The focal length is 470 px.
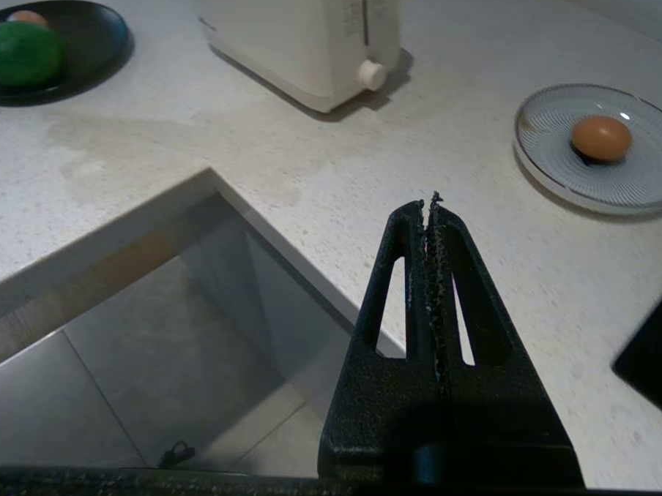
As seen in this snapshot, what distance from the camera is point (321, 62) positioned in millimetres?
454

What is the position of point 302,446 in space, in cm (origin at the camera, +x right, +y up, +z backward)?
(-6.3, -46.0, -110.6)

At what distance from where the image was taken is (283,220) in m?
0.440

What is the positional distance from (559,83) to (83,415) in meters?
1.230

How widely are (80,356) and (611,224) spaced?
1290 mm

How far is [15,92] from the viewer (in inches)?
21.46

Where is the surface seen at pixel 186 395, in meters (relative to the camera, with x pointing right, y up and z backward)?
(-0.350, -0.362, -1.201)

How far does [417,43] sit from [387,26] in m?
0.146

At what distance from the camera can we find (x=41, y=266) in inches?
17.08

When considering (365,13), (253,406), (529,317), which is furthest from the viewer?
(253,406)

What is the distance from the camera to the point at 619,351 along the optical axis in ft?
1.116

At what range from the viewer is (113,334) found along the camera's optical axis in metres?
1.315

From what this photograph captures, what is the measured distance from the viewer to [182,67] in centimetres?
58.8

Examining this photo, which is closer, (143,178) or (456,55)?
(143,178)

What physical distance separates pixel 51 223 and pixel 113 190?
2.32 inches

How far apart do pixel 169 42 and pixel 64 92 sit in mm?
145

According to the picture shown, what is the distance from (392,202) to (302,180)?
93mm

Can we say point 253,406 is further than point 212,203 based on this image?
Yes

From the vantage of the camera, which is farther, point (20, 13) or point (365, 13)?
point (20, 13)

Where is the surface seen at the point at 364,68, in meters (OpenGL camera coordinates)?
(0.036, 0.187, -0.486)

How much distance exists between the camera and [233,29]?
0.521 metres

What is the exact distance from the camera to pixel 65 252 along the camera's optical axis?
0.440m

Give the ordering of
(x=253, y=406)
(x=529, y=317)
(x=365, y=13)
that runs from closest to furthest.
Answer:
(x=529, y=317) < (x=365, y=13) < (x=253, y=406)
